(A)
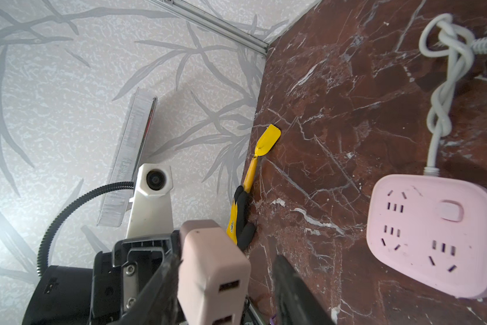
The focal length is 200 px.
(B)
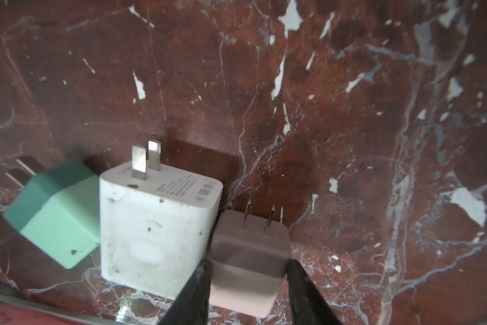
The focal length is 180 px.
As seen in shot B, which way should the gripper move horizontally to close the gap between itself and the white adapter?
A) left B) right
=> A)
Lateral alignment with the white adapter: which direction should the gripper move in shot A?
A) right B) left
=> A)
